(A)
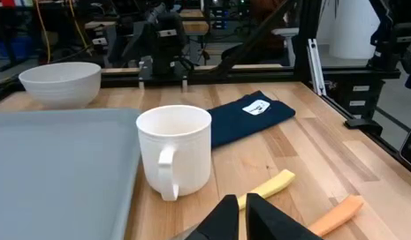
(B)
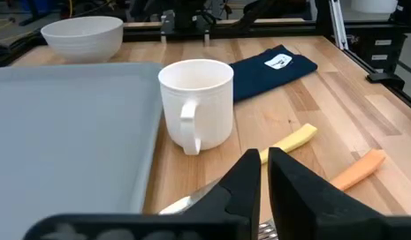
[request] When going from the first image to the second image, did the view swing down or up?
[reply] Down
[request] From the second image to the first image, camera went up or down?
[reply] Up
